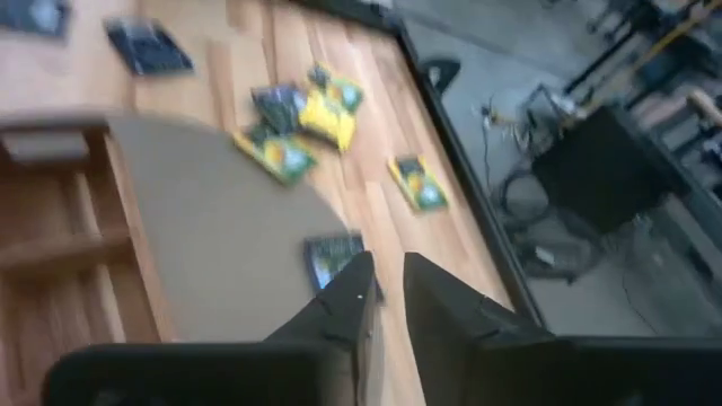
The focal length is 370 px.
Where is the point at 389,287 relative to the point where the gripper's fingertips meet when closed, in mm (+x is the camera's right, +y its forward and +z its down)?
(20, 250, 62)

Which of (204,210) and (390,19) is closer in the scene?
(204,210)

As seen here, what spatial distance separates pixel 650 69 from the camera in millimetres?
2513

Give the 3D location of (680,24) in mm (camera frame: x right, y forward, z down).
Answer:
(2000, 2252, -1123)

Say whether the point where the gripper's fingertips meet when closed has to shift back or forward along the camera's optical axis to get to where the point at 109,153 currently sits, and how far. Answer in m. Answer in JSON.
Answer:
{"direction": "forward", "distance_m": 0.140}

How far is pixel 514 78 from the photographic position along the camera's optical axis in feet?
10.158

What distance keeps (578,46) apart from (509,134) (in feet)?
10.263

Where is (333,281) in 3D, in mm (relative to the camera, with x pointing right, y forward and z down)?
(-6, 83, 17)

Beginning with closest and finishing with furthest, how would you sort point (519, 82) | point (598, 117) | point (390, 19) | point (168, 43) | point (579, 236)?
point (168, 43)
point (390, 19)
point (579, 236)
point (598, 117)
point (519, 82)

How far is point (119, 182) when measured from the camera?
0.794 feet

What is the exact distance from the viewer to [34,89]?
0.303 meters

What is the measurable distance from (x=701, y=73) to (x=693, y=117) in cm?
28.1

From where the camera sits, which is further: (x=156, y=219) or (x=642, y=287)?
(x=642, y=287)

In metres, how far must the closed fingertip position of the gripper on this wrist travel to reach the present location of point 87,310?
0.226

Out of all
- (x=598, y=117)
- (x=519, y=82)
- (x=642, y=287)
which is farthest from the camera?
(x=519, y=82)

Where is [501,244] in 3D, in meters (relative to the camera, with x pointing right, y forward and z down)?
(0.177, 0.451, 0.048)

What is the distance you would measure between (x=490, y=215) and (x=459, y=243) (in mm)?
65

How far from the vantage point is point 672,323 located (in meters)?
2.057

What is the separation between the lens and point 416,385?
1.036 ft

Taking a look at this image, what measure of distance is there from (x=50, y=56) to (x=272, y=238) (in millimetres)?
259

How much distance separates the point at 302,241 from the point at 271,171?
81mm

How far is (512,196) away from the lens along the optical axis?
1.996m

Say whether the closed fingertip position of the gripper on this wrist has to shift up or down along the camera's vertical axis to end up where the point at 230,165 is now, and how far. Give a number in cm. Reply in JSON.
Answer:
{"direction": "up", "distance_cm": 5.7}

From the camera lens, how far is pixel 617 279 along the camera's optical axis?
2.058 meters

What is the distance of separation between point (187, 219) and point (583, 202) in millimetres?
2184

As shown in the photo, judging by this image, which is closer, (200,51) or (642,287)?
(200,51)

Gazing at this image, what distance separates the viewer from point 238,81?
1.370 feet
